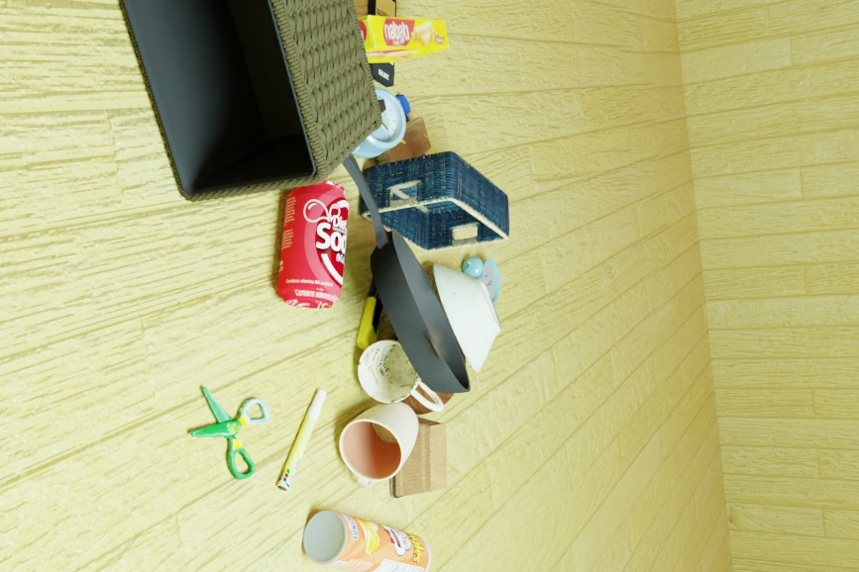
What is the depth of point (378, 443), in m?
1.13
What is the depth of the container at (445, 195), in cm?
126.5
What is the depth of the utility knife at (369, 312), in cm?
123.7
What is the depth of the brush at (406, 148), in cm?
129.5
